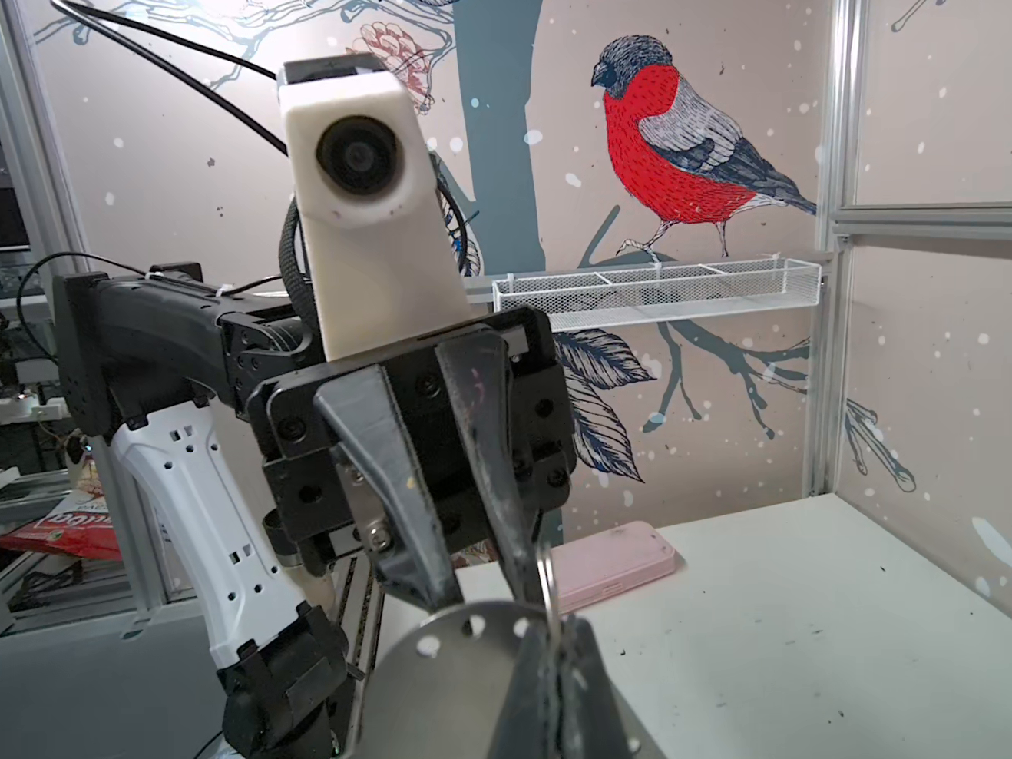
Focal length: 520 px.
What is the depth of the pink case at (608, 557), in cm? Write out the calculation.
Physical size ≈ 8.7 cm
Endpoints: (599, 532), (622, 592)
Size in the image = √((622 - 599)² + (592 - 532)²) = 64 px
Distance from the camera = focal length · physical size / size in the image = 520 · 8.7 / 64 = 70.7 cm
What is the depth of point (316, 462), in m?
0.169
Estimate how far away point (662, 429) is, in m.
0.840
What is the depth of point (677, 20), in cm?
71.2
